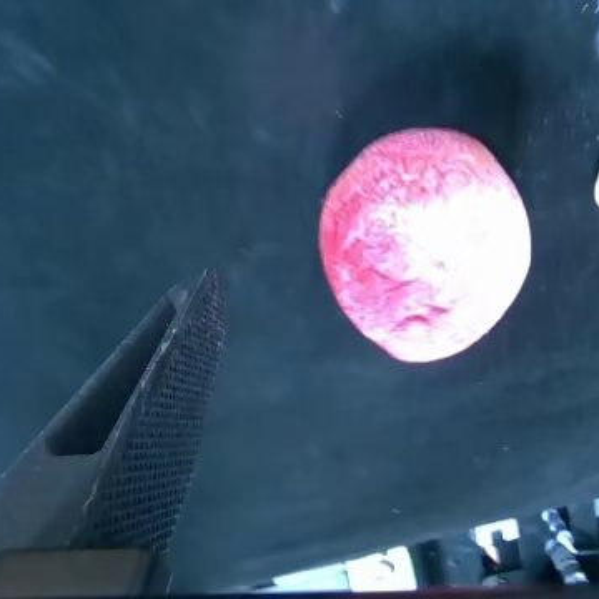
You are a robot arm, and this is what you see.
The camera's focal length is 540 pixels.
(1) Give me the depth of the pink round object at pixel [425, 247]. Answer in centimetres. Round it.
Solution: 15 centimetres
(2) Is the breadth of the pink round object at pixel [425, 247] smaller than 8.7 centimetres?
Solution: Yes
